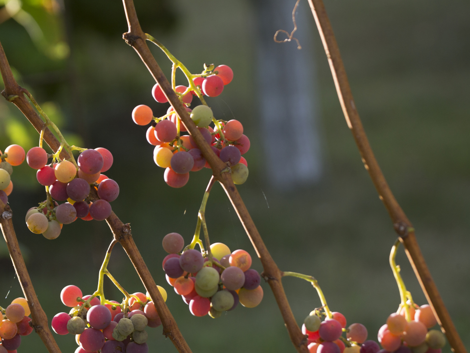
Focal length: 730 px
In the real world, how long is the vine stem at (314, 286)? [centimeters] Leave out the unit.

3.8

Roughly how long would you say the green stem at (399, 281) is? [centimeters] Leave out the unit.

4.5

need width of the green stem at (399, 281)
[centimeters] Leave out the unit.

0.4

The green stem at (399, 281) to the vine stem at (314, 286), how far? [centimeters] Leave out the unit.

5.0

